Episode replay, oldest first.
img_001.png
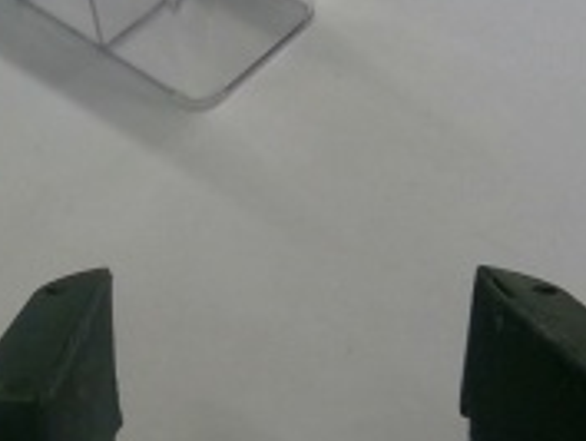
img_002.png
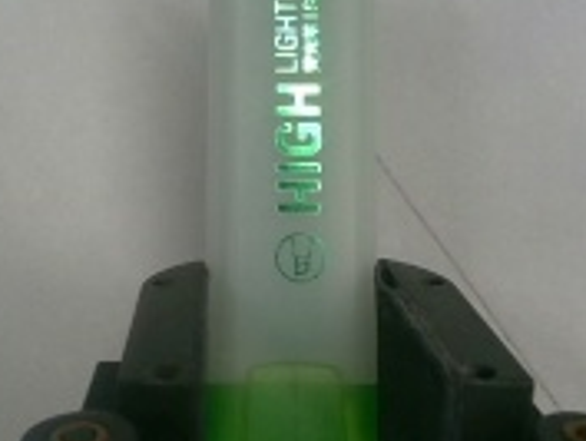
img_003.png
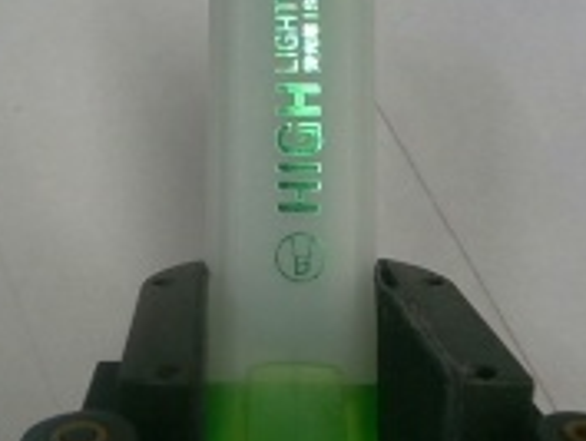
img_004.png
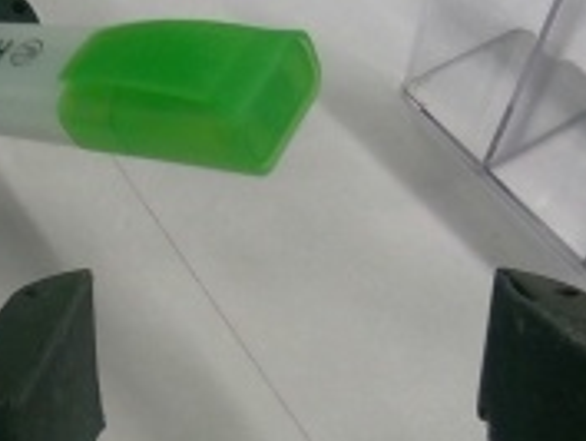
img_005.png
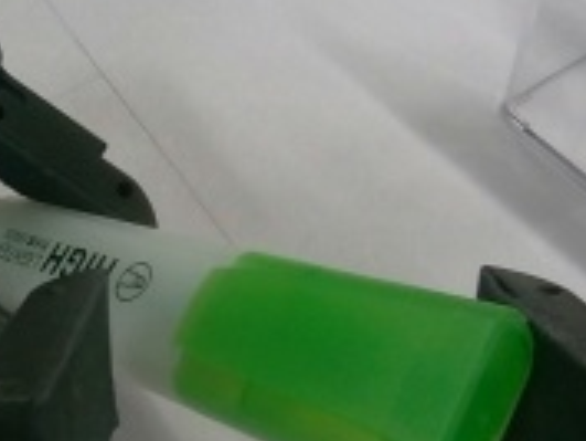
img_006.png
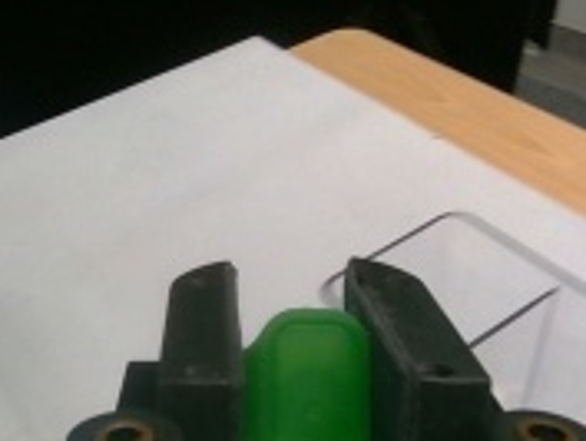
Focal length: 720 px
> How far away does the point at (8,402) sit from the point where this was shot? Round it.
~0.31 m.
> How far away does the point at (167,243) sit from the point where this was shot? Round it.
~0.40 m.
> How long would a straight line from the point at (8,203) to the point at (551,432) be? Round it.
~0.41 m.
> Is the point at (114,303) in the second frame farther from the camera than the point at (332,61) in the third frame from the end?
No.
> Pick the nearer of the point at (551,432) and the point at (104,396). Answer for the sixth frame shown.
The point at (551,432).
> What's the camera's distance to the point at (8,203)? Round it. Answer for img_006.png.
~0.43 m.
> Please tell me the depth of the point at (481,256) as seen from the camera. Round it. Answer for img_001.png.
~0.19 m.
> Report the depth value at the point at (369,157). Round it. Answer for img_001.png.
~0.21 m.
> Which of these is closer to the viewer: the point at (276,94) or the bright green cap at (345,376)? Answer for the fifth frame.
The bright green cap at (345,376).
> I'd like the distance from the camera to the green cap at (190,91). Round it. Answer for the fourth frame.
~0.11 m.
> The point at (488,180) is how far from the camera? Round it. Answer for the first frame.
~0.21 m.
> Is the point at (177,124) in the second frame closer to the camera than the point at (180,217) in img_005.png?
Yes.
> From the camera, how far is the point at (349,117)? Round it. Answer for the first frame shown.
~0.22 m.
